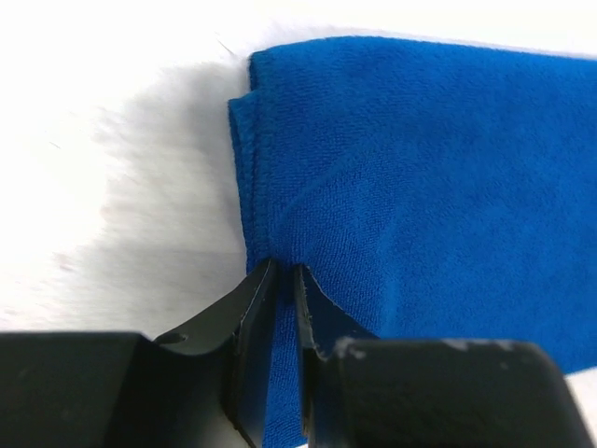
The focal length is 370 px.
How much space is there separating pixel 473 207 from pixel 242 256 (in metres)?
0.107

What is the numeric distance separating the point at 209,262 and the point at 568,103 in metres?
0.174

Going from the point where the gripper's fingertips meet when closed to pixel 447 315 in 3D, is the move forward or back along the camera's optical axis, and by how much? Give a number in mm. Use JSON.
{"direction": "forward", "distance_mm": 32}

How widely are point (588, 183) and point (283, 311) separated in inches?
6.54

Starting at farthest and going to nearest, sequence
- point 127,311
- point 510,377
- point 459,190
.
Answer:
1. point 459,190
2. point 127,311
3. point 510,377

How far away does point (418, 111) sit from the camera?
0.145 m

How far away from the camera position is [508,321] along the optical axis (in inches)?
7.69

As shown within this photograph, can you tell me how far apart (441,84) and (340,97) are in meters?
0.044

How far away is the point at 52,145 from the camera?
11.7 centimetres

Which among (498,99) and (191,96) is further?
(498,99)

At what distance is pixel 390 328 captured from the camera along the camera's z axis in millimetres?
172

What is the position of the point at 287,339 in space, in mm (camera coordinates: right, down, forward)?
(-4, 46, 151)

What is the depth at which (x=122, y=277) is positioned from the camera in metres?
0.138

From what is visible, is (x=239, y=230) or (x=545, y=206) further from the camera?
(x=545, y=206)

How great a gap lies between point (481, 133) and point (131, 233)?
14.9 centimetres

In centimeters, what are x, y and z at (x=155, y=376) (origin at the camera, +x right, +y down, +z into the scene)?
(-1.5, 1.6, 4.0)

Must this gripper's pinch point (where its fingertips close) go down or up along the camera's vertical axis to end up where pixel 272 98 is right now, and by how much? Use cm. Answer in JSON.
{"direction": "up", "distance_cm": 6.3}

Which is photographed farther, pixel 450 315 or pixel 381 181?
pixel 450 315

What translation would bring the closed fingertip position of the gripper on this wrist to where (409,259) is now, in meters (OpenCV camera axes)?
(0.056, -0.003, 0.017)

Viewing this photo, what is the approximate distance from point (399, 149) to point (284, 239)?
0.193 feet

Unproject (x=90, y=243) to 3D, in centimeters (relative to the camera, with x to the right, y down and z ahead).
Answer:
(-7.4, 0.5, 13.0)

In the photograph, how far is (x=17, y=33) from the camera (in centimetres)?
10.6

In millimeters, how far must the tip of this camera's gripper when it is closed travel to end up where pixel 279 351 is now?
34

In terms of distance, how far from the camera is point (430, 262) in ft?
0.557

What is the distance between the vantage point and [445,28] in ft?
0.482

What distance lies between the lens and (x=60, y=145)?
118 millimetres

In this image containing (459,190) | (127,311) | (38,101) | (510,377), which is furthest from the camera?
(459,190)
